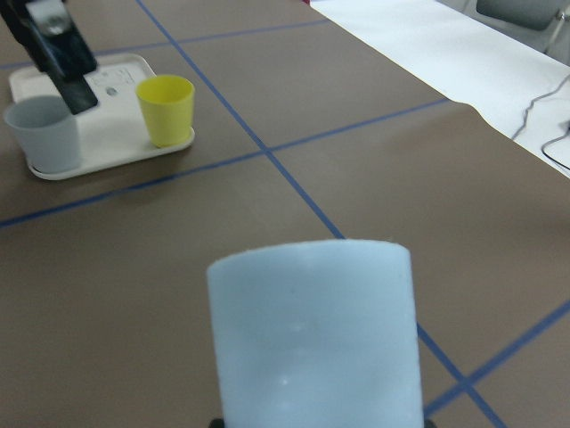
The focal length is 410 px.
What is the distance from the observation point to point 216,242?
1.596ft

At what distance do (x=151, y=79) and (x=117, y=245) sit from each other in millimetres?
246

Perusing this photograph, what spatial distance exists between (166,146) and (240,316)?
0.512 m

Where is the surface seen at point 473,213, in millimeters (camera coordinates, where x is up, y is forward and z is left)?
(-1, 564, -257)

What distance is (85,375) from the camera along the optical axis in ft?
1.201

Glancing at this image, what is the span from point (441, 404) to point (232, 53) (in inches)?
28.39

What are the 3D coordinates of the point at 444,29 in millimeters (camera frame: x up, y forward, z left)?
(590, 1328, -513)

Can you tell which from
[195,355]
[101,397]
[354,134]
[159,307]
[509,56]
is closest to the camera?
[101,397]

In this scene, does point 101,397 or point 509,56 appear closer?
point 101,397

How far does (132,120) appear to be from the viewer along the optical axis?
0.643 metres

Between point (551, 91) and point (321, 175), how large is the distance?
0.864 meters

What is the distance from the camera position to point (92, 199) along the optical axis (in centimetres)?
51.8

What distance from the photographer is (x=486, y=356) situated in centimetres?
41.6

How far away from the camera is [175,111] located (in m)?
0.550

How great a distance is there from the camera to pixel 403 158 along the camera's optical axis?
63.9cm

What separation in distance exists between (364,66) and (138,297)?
656 mm

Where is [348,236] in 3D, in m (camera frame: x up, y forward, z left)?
(-0.030, 0.513, -0.078)

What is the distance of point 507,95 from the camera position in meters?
1.049

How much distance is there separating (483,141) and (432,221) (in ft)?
0.788

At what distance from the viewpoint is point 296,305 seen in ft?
0.376

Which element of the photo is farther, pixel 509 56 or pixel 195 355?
pixel 509 56

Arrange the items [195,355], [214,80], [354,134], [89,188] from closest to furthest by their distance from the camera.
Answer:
[195,355] → [89,188] → [354,134] → [214,80]

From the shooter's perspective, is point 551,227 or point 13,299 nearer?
point 13,299
